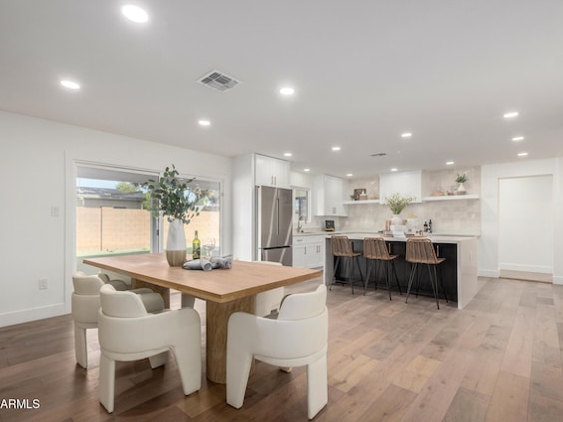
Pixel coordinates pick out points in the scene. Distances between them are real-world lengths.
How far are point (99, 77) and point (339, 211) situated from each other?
6.57 meters

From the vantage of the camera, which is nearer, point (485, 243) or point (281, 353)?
point (281, 353)

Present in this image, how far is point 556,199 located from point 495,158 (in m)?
1.26

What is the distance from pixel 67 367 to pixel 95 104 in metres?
2.48

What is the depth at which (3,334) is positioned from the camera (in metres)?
3.23

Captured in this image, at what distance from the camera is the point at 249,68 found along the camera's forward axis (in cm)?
237

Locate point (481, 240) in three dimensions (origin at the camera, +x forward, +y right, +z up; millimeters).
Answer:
(6444, 4294, -638)

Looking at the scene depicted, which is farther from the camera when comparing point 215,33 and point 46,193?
point 46,193

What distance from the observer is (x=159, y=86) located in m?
2.75

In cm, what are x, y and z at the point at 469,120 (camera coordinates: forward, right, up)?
(352, 220, 106)

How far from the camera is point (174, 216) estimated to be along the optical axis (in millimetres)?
2531

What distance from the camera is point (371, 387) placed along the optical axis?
2.13 metres

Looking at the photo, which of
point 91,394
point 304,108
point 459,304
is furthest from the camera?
point 459,304

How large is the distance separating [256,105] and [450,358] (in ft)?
9.72

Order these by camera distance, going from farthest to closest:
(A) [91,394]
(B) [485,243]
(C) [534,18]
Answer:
(B) [485,243] → (A) [91,394] → (C) [534,18]

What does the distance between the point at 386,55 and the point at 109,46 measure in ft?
6.29

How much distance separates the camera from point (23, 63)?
2.34 m

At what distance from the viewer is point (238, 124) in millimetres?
3792

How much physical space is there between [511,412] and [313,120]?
121 inches

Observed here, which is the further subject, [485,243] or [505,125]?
[485,243]

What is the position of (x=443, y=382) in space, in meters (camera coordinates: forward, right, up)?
(2.19, 1.18, -1.25)

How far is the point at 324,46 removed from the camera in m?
2.05

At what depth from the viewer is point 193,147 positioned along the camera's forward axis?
5067mm
